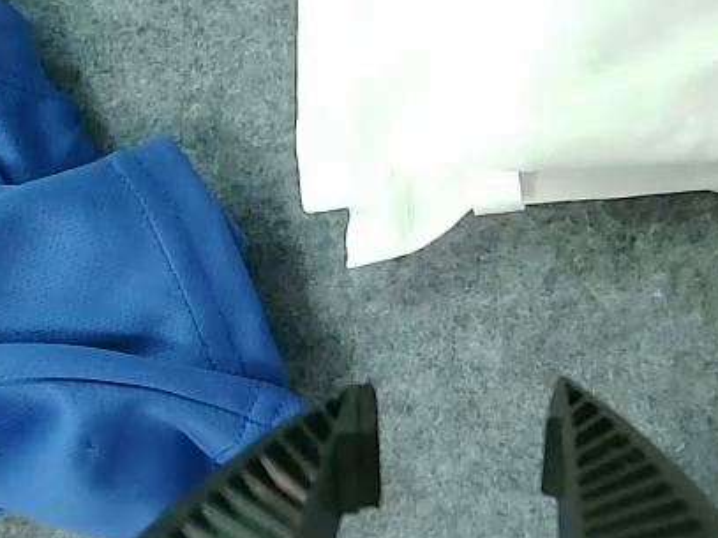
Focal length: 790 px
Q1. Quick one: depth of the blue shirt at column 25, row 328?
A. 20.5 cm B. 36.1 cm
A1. A. 20.5 cm

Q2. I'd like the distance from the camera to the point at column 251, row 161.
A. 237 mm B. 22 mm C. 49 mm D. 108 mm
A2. A. 237 mm

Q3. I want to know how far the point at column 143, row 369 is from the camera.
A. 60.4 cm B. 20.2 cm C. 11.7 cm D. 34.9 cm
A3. B. 20.2 cm

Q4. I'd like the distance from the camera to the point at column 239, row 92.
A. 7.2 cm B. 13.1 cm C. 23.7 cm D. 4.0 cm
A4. C. 23.7 cm

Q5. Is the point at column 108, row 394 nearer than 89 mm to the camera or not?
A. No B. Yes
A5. A. No

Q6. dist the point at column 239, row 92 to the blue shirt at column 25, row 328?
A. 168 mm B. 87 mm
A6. B. 87 mm

